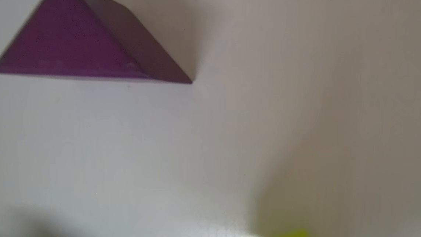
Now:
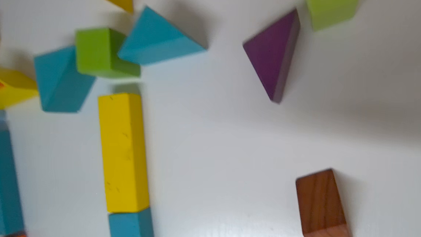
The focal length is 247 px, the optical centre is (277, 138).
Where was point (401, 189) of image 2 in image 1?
out of view
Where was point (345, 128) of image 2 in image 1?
out of view
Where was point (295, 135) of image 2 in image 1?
out of view
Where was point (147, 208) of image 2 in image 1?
out of view
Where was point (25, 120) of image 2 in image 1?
out of view
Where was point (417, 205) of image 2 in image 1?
out of view
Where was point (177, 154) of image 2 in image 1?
out of view
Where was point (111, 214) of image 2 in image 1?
out of view
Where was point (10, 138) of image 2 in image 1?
out of view
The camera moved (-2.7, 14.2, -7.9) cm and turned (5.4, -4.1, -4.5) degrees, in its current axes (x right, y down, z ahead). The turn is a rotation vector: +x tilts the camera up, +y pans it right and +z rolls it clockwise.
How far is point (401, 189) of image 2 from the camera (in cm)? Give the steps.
Match in image 1: out of view, so can't triangulate
Depth by eye ≈ 17.9 cm
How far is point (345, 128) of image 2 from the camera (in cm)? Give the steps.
Match in image 1: out of view, so can't triangulate
Depth by eye ≈ 18.4 cm
